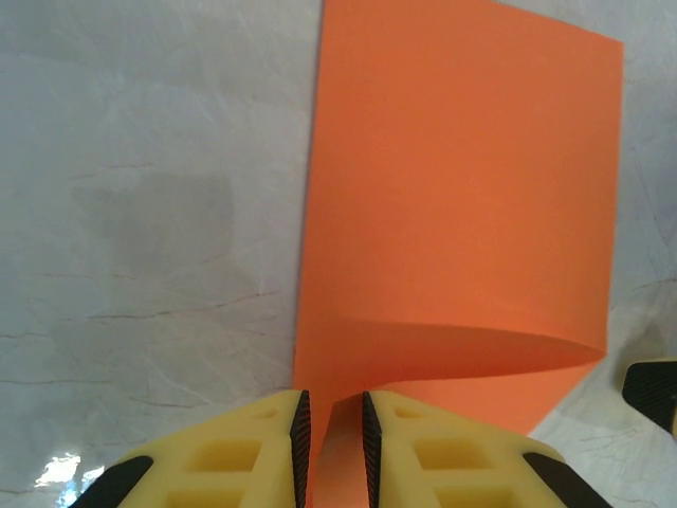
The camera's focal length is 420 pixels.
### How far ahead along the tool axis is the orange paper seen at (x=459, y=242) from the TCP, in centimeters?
5 cm

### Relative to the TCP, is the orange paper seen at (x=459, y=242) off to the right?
yes

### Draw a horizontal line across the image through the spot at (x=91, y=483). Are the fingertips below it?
no

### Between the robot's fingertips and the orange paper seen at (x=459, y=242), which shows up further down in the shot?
the robot's fingertips

